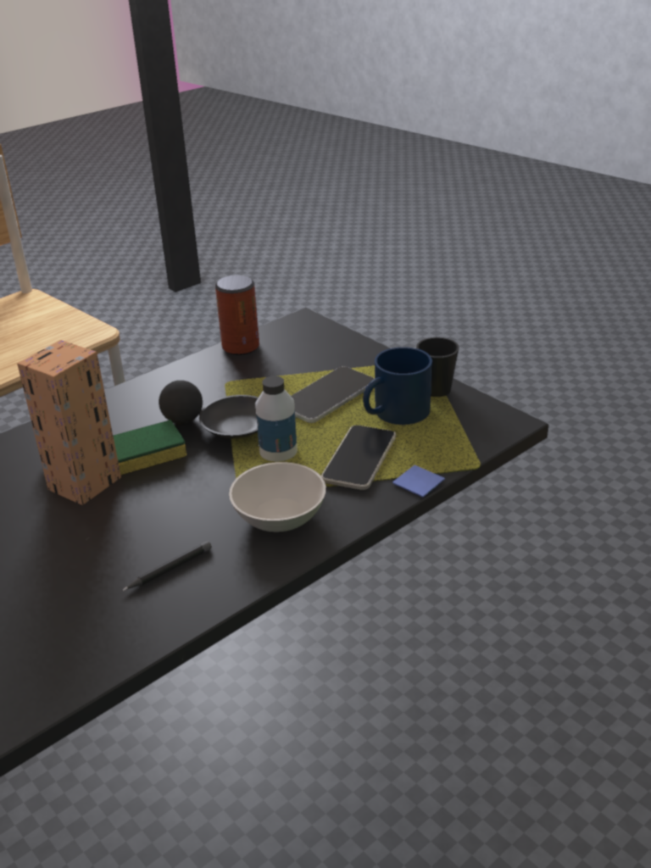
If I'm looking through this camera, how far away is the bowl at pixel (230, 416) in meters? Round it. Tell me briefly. Depth: 1.4 m.
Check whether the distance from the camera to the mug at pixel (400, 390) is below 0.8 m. No
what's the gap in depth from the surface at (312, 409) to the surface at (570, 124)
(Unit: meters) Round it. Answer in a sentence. It's 3.1 m farther away.
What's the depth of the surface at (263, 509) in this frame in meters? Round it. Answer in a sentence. It's 1.2 m away.
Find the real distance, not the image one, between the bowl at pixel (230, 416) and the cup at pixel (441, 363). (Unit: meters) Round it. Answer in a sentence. It comes to 0.3 m.
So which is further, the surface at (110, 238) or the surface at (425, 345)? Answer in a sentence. I think the surface at (110, 238).
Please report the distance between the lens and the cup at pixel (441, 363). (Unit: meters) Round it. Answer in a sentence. It's about 1.4 m away.
